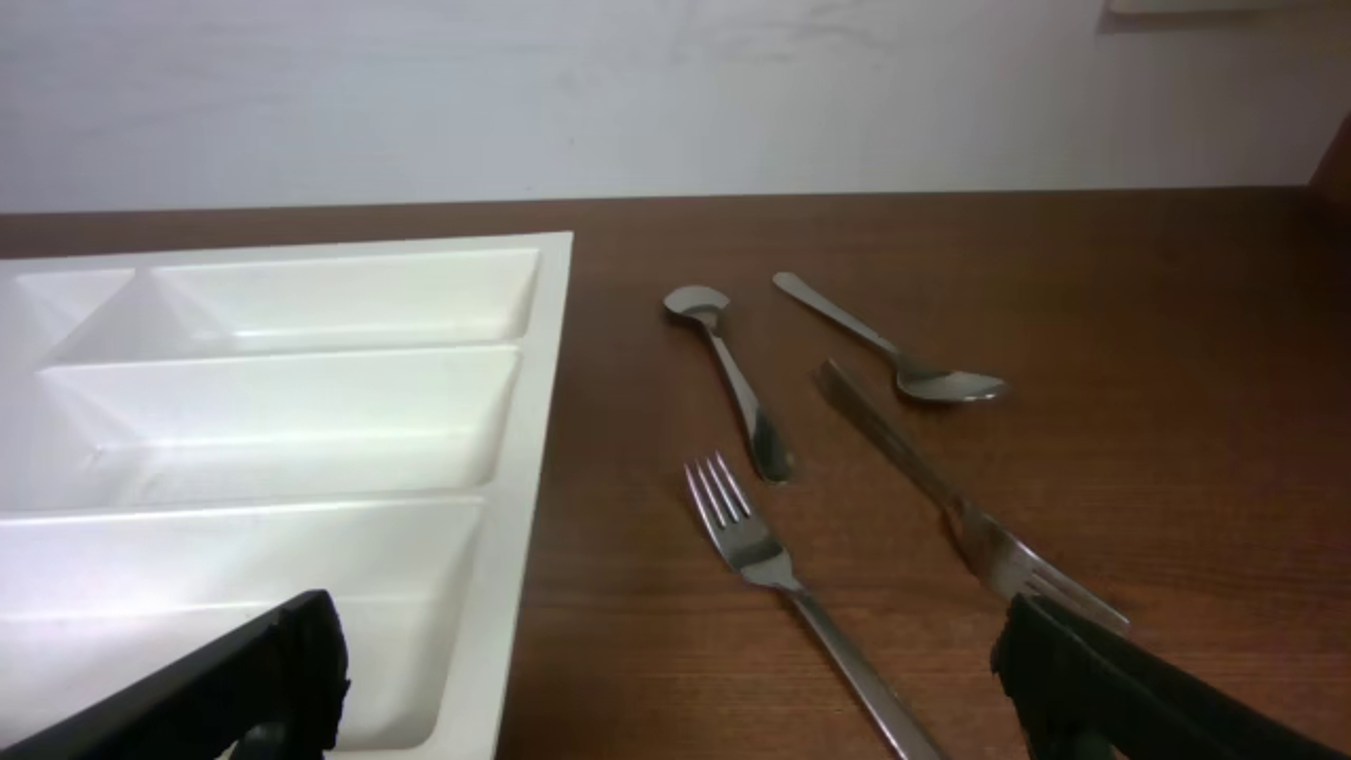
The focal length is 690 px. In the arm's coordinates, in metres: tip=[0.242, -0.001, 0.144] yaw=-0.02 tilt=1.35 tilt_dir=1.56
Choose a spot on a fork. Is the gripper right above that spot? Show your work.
Fork: pixel (748, 545)
Spot straight below the gripper: below the image
Offset right in the image ≈ 0.029 m
Offset up in the image ≈ 0.139 m
Image right, in the arm's axes = (cos(yaw), sin(yaw)) = (cos(-0.02), sin(-0.02)) = (1.000, -0.020)
Image up, in the arm's axes = (-sin(yaw), cos(yaw)) = (0.020, 1.000)
Move = offset right * image right + offset up * image up = 0.029 * (1.000, -0.020) + 0.139 * (0.020, 1.000) = (0.032, 0.138) m
Goal = tip + move = (0.242, -0.001) + (0.032, 0.138) = (0.274, 0.137) m
Length of the move = sqrt(0.032^2 + 0.138^2) = 0.142 m
Lined up (within 0.02 m)? 0.142 >= 0.02, so no
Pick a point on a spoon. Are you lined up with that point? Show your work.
Spoon: pixel (697, 302)
Spot straight below the gripper: below the image
Offset right in the image ≈ 0.012 m
Offset up in the image ≈ 0.328 m
Image right, in the arm's axes = (cos(yaw), sin(yaw)) = (cos(-0.02), sin(-0.02)) = (1.000, -0.020)
Image up, in the arm's axes = (-sin(yaw), cos(yaw)) = (0.020, 1.000)
Move = offset right * image right + offset up * image up = 0.012 * (1.000, -0.020) + 0.328 * (0.020, 1.000) = (0.019, 0.328) m
Goal = tip + move = (0.242, -0.001) + (0.019, 0.328) = (0.261, 0.327) m
Length of the move = sqrt(0.019^2 + 0.328^2) = 0.329 m
Lined up (within 0.02 m)? 0.329 >= 0.02, so no
